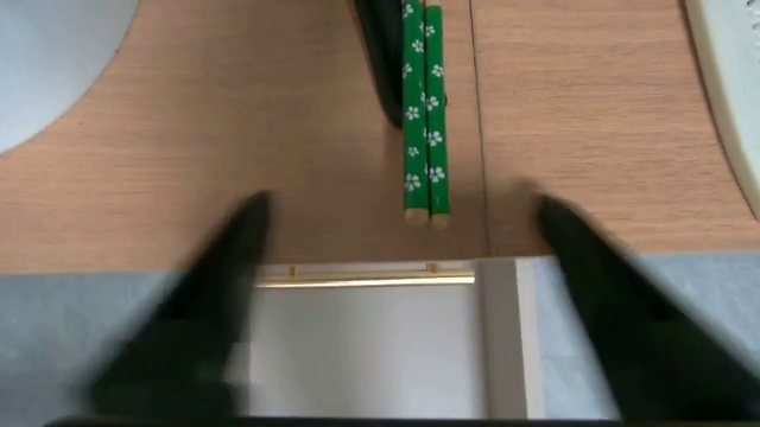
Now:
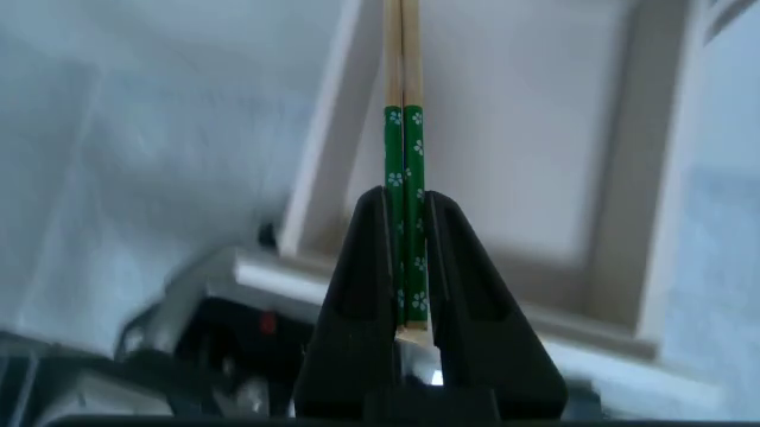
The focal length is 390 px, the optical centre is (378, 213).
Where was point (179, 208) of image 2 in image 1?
[63, 410]
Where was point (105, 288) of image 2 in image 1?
out of view
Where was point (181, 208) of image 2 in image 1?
[65, 410]
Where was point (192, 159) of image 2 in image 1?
[67, 351]
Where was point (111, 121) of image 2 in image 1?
out of view
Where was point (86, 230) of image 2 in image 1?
out of view
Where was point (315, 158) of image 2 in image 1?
out of view
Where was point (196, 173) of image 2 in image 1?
[76, 366]
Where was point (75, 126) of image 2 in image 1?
out of view
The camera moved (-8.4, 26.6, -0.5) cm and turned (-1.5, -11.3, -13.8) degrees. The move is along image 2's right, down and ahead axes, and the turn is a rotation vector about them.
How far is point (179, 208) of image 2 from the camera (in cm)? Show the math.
In image 1: (63, 410)
Lens distortion: small
Without the rotation = (63, 410) rotated by (1.5, 11.3, 13.8) degrees = (146, 312)
Parallax in y = 312 - 208 = 104 px
Pixels from centre = 312 - 213 = 99 px
Depth = (focal length * move down - pixels from centre * move ahead) / parallax = (390 * 26.6 - 99 * (-0.5)) / 104 = (10374 - (-49.5)) / 104 = 10423.5 / 104 = 100.2 cm
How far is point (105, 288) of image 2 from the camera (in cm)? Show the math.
In image 1: out of view, so can't triangulate
Depth: about 104.8 cm
